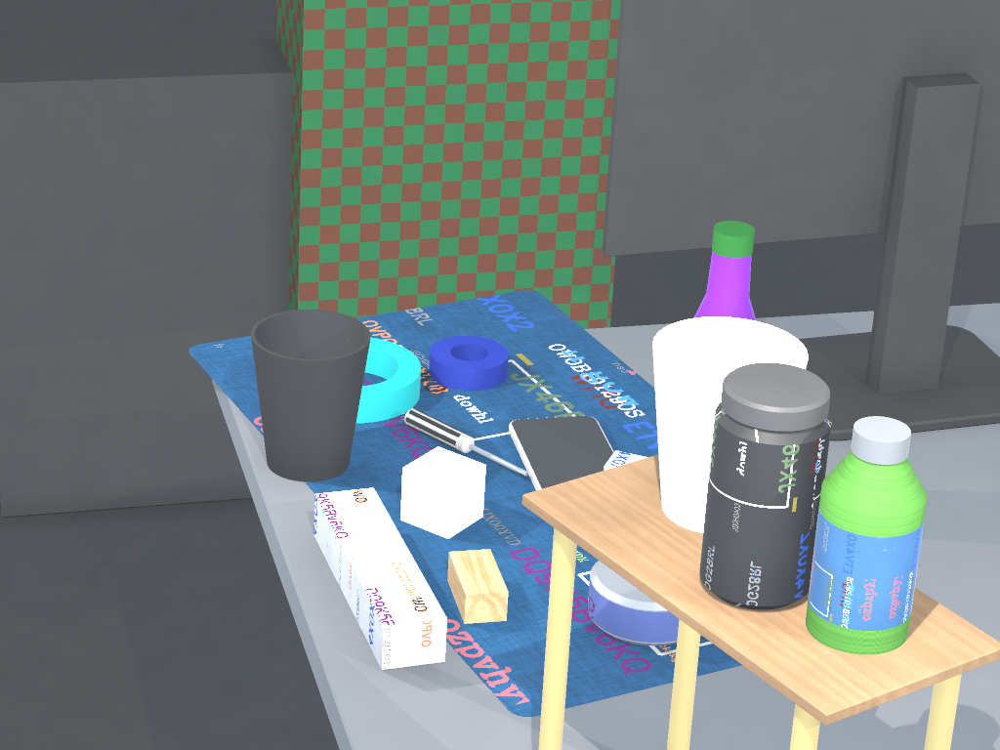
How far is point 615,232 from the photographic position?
2.089m

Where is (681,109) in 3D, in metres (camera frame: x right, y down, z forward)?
(0.140, -0.206, 2.059)

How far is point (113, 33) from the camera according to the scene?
342.9cm

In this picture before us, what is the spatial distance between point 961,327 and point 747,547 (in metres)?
0.976

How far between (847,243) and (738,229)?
8.489 feet

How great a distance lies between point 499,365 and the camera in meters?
2.197

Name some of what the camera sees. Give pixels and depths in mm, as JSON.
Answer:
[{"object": "box", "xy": [380, 579], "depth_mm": 1843}]

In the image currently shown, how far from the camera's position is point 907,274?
2.162m

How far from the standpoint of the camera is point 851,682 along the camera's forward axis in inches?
54.82

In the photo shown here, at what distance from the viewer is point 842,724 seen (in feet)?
5.831

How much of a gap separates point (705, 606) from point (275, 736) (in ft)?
5.583

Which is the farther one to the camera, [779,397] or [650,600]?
[650,600]

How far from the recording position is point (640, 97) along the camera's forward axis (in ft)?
6.701

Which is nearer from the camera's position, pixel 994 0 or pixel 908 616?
pixel 908 616

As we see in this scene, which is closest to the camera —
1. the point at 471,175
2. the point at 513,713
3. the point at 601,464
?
the point at 513,713

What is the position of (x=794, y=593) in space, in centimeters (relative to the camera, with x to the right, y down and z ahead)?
(16.1, 11.9, 144.8)

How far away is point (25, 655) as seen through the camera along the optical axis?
3.214m

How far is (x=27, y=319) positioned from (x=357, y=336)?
143.3 centimetres
